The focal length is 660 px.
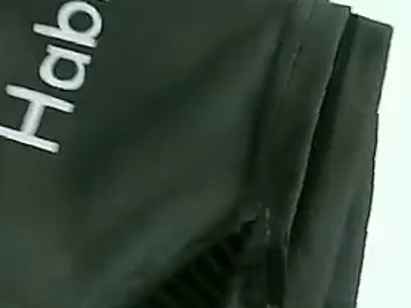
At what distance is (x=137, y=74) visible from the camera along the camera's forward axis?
0.25 m

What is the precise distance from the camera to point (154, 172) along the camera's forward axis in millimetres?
250

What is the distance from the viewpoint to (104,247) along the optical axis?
244 millimetres

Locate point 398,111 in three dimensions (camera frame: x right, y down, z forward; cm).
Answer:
(8.8, -2.0, 29.6)

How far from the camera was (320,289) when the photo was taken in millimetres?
259

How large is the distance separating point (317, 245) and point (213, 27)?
0.09 metres

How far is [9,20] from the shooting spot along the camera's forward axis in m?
0.25

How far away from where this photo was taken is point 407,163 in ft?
0.97

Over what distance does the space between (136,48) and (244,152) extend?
0.06 metres

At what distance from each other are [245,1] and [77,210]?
0.325 feet

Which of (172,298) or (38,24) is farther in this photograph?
(38,24)

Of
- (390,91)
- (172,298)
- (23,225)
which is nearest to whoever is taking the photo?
(172,298)

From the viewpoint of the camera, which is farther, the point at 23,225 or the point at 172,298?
the point at 23,225

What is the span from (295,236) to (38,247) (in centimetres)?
9.1

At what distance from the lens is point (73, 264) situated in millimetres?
241

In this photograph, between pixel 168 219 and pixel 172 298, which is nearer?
pixel 172 298

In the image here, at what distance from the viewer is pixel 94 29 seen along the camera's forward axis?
255 millimetres

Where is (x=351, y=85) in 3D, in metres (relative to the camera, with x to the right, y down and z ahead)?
(0.059, -0.028, 0.266)

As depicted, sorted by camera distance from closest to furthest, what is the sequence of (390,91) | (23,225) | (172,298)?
(172,298)
(23,225)
(390,91)

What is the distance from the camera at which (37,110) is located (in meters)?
0.25

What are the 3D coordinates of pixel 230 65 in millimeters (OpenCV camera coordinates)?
(9, -34, 255)

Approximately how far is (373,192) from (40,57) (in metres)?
0.15
